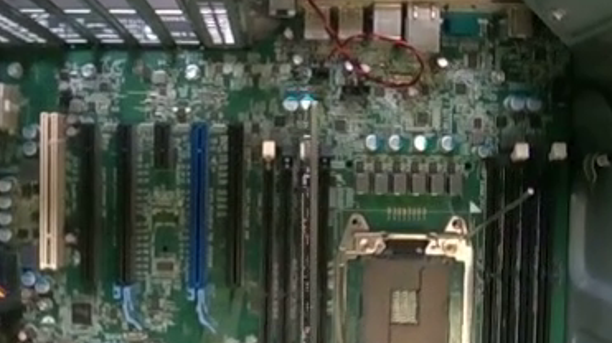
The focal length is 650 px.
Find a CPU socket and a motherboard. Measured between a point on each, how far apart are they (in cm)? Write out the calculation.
CPU socket: pixel (404, 284), depth ≈ 36.7 cm
Motherboard: pixel (258, 238), depth ≈ 36.8 cm
Gap in the image plane ≈ 8.7 cm
Depth gap = 36.8 − 36.7 = 0.1 cm
Total distance = √(gap in the image plane² + depth gap²) = √(8.7² + 0.1²) = 8.7 cm
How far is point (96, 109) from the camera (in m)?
0.368
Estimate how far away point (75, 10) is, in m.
0.292
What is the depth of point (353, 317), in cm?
36.9
